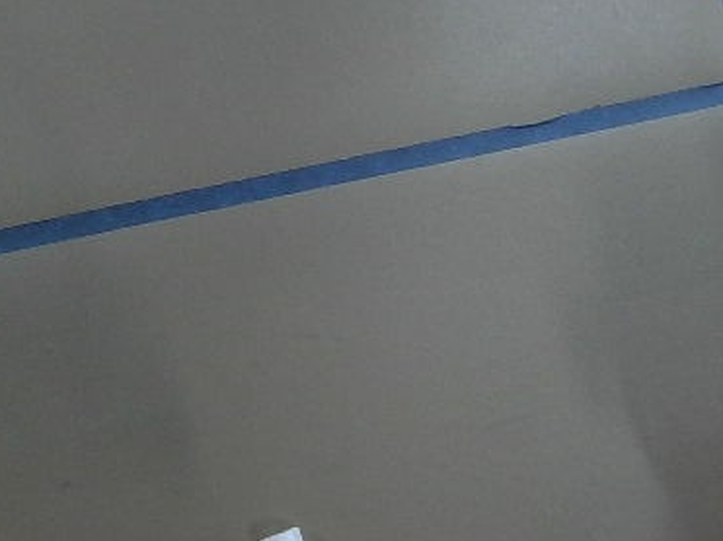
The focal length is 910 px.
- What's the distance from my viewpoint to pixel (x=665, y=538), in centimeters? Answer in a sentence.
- Pixel (x=665, y=538) has a depth from the camera of 34.7 centimeters.
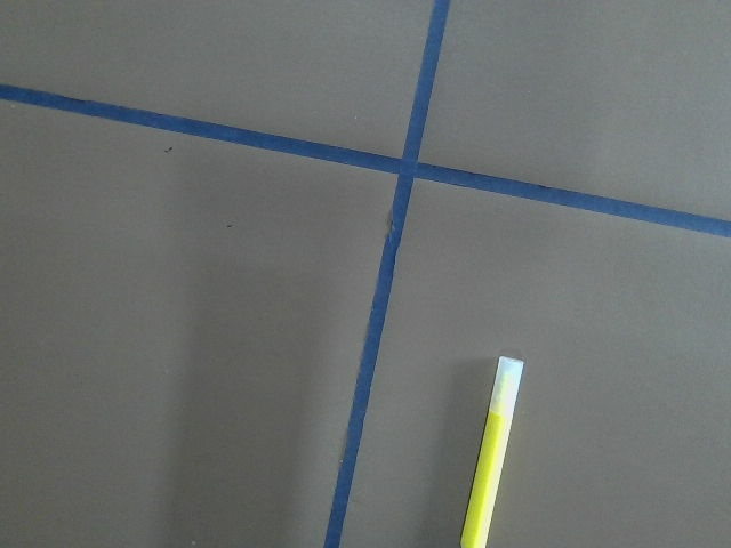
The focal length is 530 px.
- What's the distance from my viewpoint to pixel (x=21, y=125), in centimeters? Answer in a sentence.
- Pixel (x=21, y=125) has a depth from the camera of 36.0 centimeters.
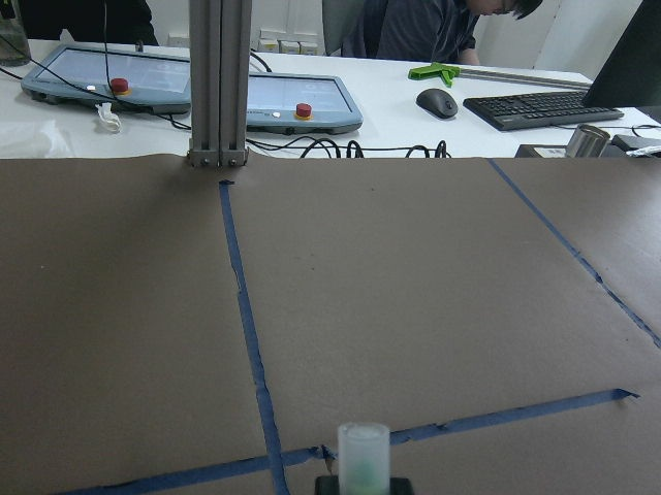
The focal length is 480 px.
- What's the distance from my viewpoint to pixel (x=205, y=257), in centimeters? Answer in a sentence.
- Pixel (x=205, y=257) has a depth from the camera of 47.1 centimeters.
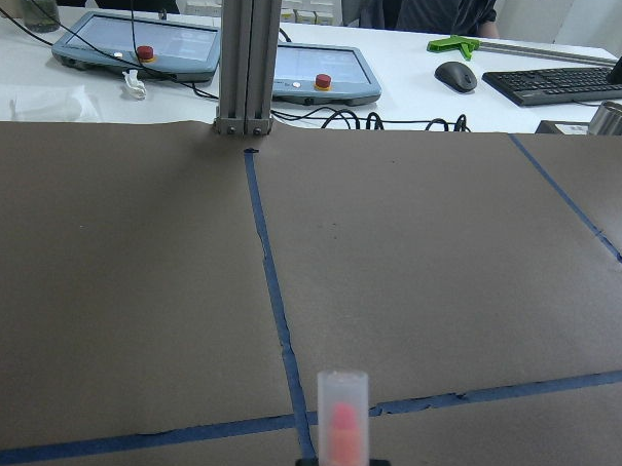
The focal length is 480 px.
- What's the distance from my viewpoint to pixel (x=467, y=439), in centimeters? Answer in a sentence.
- Pixel (x=467, y=439) has a depth from the camera of 35.0 centimeters.
